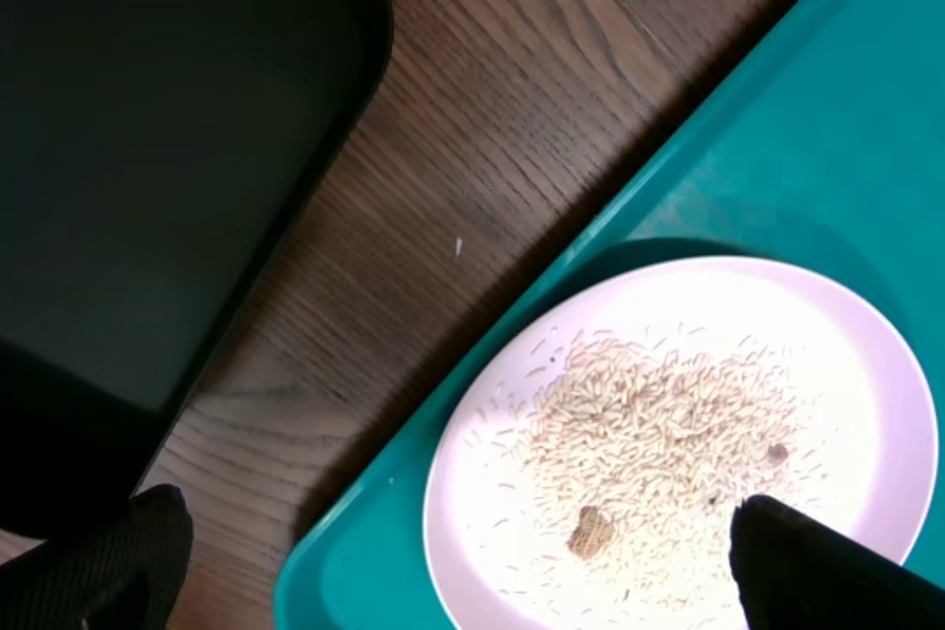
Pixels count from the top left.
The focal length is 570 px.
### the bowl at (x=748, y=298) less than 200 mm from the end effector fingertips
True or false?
True.

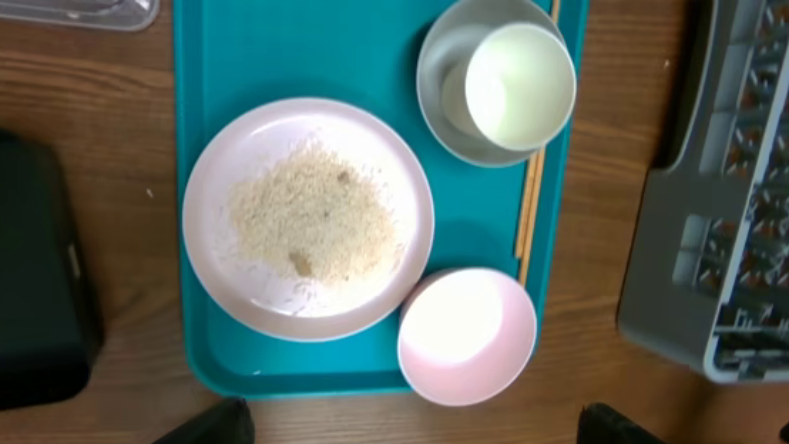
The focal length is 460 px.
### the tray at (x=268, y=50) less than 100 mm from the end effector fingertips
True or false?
False.

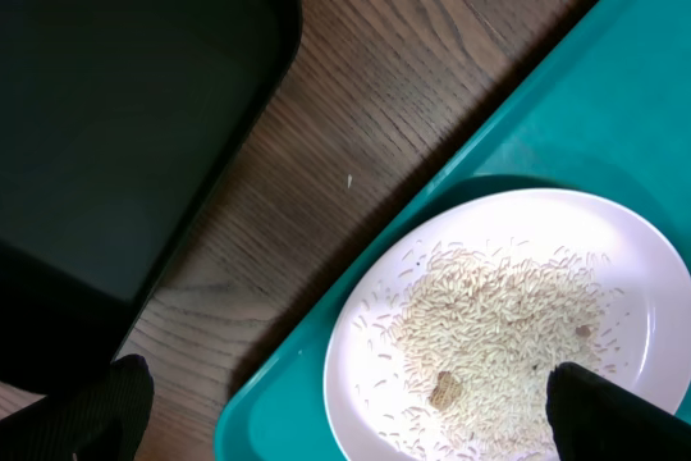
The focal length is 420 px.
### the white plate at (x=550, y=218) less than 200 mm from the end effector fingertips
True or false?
True.

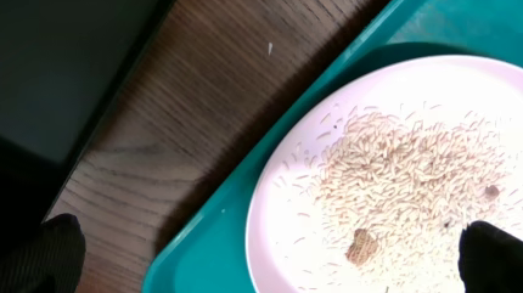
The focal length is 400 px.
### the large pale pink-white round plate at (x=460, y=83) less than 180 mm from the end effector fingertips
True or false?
True.

